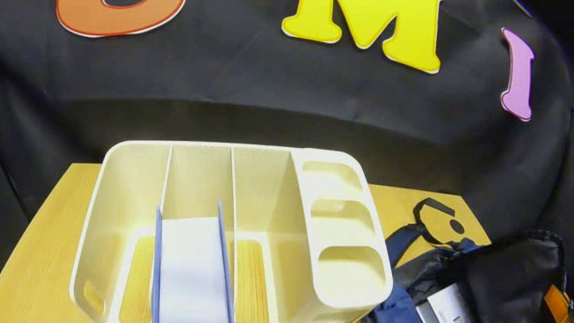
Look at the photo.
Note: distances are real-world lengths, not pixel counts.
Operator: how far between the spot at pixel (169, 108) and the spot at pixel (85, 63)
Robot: roughly 20.4 centimetres
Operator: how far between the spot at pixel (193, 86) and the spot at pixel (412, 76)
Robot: roughly 45.7 centimetres
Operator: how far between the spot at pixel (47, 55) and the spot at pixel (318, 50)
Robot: roughly 53.0 centimetres
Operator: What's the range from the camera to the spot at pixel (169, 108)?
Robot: roughly 50.3 centimetres
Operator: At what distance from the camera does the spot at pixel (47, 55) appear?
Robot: roughly 36.7 centimetres
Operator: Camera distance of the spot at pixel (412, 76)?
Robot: roughly 54.0 centimetres
